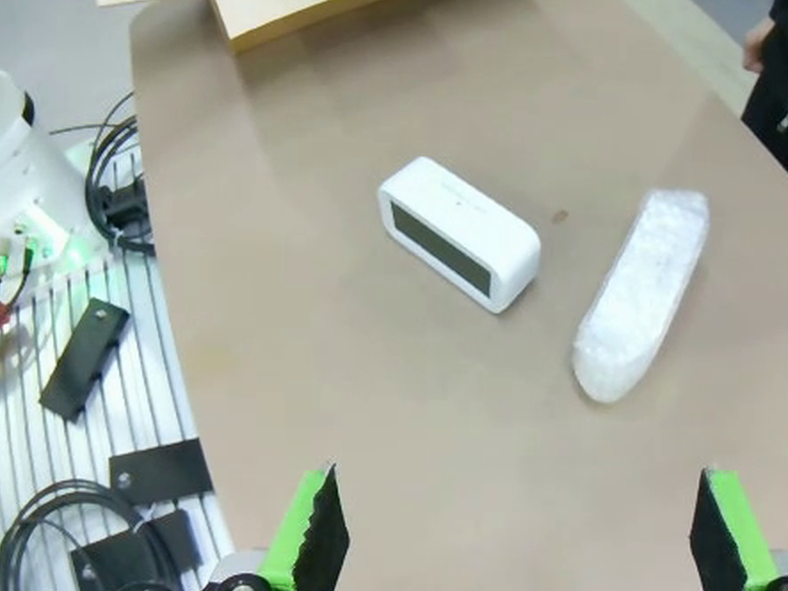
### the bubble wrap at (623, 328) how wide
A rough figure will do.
~5 cm.

